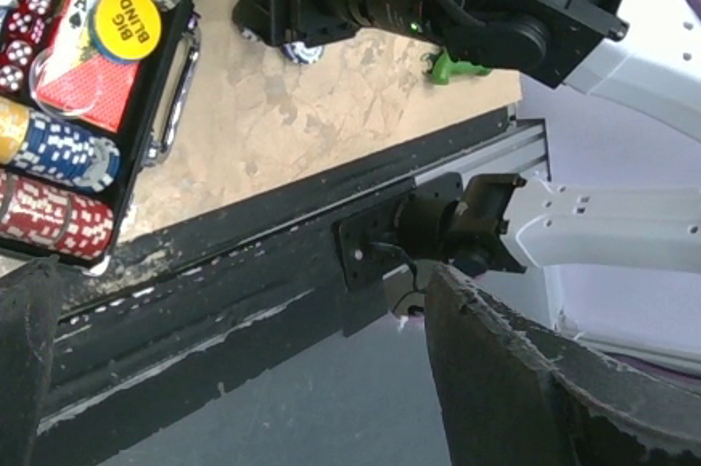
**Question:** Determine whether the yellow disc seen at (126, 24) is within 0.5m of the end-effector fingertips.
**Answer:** yes

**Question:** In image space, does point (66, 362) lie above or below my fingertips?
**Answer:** below

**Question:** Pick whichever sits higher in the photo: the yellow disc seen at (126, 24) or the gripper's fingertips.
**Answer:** the yellow disc seen at (126, 24)

